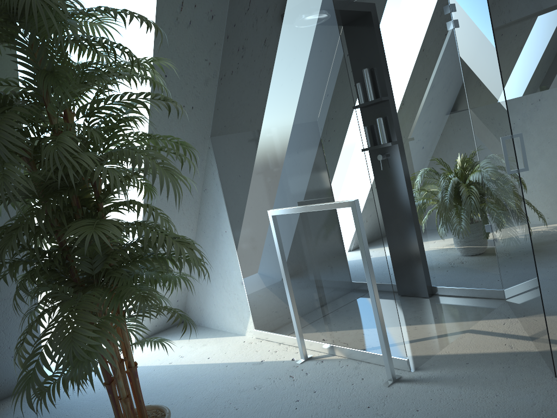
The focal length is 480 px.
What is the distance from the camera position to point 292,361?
8.89 feet

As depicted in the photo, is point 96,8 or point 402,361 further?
point 402,361

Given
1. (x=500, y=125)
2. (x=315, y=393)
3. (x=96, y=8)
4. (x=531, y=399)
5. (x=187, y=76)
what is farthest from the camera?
(x=187, y=76)

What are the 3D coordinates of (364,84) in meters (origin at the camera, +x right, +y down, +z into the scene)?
(0.58, -0.85, 3.27)

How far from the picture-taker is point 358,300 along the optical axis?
8.00 feet

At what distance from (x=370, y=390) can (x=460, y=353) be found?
51cm

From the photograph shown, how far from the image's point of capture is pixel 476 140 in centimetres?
278

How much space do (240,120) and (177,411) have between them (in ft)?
5.30

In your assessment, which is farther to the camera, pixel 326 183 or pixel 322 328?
pixel 322 328

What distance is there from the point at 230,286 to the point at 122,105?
182 centimetres

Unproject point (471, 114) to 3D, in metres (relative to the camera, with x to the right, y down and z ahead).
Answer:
(1.12, -0.55, 2.79)

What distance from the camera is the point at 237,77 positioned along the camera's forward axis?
2767mm

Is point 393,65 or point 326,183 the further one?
point 393,65

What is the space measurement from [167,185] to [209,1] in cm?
156

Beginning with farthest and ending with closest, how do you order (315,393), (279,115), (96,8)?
(279,115) > (315,393) > (96,8)

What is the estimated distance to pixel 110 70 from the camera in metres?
1.80

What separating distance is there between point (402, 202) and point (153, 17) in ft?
6.29

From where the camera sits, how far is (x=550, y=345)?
195 centimetres

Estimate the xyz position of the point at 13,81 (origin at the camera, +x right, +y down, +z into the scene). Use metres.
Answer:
(-0.96, -0.46, 1.75)

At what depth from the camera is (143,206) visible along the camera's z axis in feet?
5.43

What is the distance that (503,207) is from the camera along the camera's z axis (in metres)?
2.36

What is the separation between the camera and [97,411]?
2.64m

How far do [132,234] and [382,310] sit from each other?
1.32m
